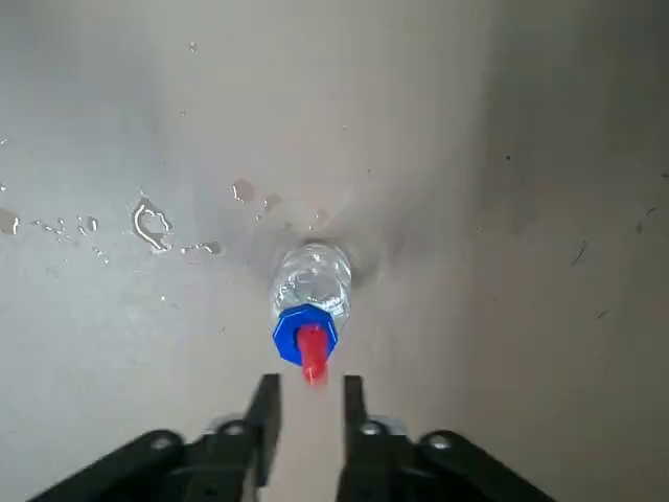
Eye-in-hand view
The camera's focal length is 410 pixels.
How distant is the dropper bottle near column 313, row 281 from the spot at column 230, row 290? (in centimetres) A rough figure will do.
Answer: 10cm.
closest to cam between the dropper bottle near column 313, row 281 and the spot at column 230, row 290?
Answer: The dropper bottle near column 313, row 281.
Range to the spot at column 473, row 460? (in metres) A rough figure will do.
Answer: 0.09m.
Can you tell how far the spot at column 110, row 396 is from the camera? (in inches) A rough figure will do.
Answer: 14in.
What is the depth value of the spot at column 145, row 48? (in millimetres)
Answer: 283mm.
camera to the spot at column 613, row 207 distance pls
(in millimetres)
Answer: 306mm.
